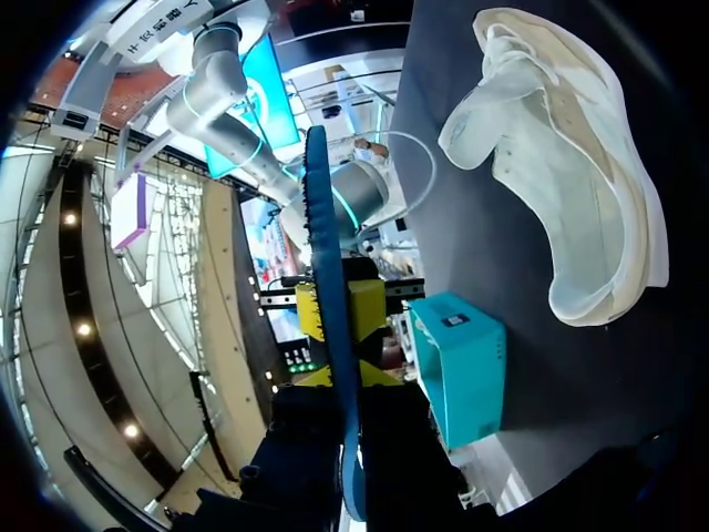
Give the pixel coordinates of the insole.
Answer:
[321,222]

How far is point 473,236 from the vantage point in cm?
43.3

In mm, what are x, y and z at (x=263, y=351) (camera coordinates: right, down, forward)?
(-2537, 2289, 6085)

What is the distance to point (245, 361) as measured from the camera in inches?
204.99

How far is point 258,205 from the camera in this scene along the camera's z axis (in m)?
6.229

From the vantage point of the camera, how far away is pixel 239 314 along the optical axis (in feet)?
18.686

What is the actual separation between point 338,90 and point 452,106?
8.162 feet

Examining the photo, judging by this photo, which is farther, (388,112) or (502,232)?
(388,112)

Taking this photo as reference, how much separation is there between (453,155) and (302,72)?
6.824ft

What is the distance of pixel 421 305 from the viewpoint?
64.9cm

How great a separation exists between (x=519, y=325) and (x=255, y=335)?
21.841ft

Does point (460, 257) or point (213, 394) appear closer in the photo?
point (460, 257)

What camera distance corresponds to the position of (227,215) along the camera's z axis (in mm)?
5850

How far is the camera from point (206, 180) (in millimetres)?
5235

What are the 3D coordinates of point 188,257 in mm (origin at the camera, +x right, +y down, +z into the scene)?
(-3922, -335, 4650)

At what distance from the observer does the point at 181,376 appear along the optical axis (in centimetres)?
364.1

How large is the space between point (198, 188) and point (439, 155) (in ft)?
21.043

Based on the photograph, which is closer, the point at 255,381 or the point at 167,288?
the point at 167,288
